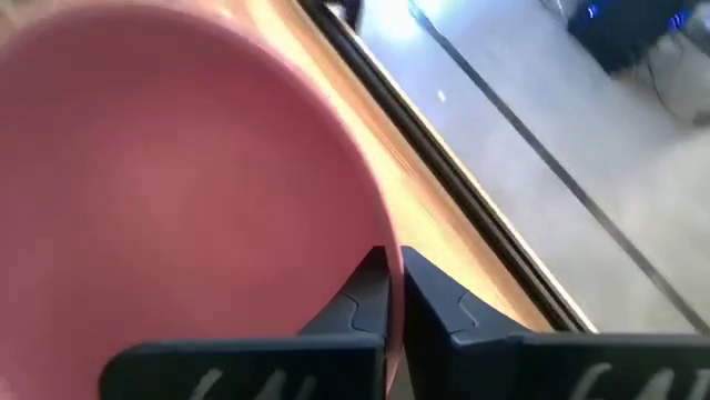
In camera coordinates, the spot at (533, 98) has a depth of 2.00 metres.
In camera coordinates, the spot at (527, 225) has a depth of 1.56 metres.
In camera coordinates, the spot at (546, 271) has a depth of 0.38 metres.
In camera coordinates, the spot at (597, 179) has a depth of 1.81 metres.
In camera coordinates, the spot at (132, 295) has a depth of 0.13 metres.
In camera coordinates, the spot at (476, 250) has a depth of 0.39 metres.
